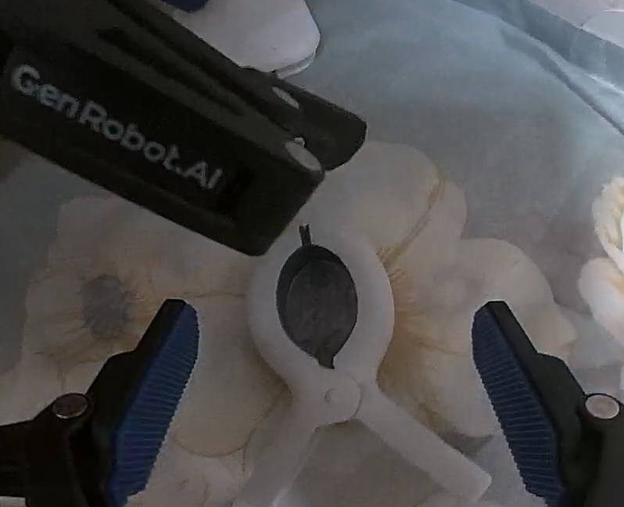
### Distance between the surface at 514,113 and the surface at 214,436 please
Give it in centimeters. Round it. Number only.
14

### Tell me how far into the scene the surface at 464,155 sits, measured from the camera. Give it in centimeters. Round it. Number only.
15

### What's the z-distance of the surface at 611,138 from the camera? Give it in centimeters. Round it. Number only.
14

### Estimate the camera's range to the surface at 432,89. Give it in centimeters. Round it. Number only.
16

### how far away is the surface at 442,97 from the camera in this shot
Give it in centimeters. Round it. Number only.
16

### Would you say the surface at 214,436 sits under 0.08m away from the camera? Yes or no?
No.

